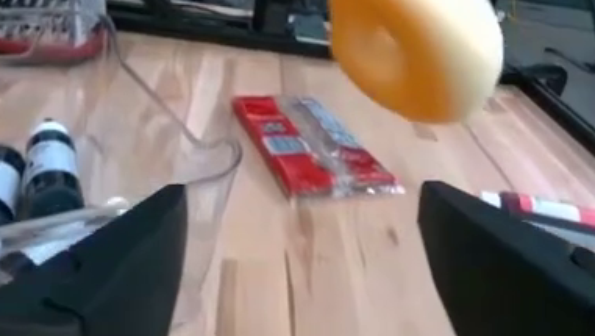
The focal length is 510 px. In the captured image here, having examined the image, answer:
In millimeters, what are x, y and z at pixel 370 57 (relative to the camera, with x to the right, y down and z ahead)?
(28, -42, 191)

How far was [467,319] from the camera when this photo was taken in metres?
0.09

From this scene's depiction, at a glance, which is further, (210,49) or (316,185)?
(210,49)

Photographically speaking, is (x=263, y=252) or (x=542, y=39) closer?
(x=263, y=252)

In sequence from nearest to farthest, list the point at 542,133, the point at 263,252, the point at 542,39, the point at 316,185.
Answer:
the point at 263,252
the point at 316,185
the point at 542,133
the point at 542,39

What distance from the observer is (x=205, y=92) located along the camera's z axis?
0.55 meters

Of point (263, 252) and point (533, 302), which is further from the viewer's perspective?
point (263, 252)

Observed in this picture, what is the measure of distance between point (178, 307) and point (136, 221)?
0.21 m

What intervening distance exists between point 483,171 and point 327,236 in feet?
0.69

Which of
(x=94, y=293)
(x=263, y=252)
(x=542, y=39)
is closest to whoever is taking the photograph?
(x=94, y=293)

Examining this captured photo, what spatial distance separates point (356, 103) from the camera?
1.950 ft

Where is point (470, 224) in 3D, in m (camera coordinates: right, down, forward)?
(0.029, 0.009, 0.087)

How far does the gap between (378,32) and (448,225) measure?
10.3 centimetres

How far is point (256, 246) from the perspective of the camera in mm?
361

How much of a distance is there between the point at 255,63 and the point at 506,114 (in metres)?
0.32

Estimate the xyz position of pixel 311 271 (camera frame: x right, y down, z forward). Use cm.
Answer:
(0.9, 6.9, 35.2)

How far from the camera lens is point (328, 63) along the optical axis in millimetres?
690

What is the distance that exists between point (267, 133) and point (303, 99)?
95 millimetres

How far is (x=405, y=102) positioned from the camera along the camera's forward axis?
0.20 metres

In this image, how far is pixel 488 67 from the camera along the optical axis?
0.18 meters

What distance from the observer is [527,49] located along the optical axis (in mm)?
3883

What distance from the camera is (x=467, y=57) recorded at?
0.17 metres

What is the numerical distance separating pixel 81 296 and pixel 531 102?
735 millimetres
